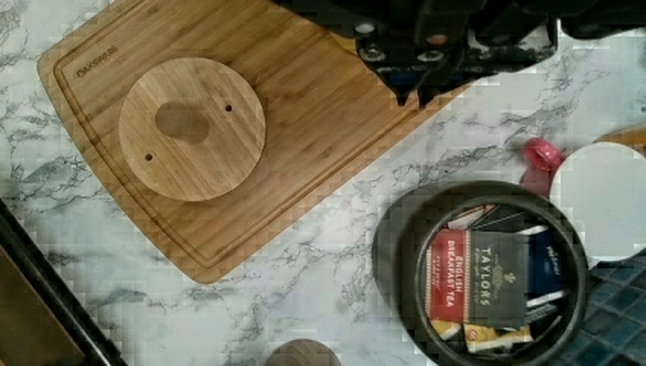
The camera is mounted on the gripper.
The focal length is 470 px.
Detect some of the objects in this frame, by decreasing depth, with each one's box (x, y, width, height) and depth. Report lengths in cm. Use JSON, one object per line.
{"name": "wooden cutting board", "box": [38, 0, 413, 282], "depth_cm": 49.8}
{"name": "pink plastic object", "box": [521, 137, 43, 61], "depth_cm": 47.4}
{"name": "white round lid", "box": [550, 142, 96, 120], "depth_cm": 44.8}
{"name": "brown round object", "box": [119, 58, 146, 143], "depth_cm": 40.6}
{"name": "tea bag packet", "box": [446, 204, 49, 26], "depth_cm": 40.0}
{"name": "tea bag packet", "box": [468, 204, 71, 29], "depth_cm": 40.0}
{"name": "tea bag packet", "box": [521, 226, 44, 82], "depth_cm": 39.9}
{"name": "tea bag packet", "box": [526, 302, 33, 21], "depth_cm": 39.8}
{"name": "tea bag packet", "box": [465, 323, 68, 31], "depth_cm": 38.9}
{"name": "tea bag packet", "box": [431, 320, 29, 20], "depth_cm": 38.7}
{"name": "dark round pot", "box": [373, 181, 215, 185], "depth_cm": 38.6}
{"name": "tea bag packet", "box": [425, 229, 104, 99], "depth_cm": 38.5}

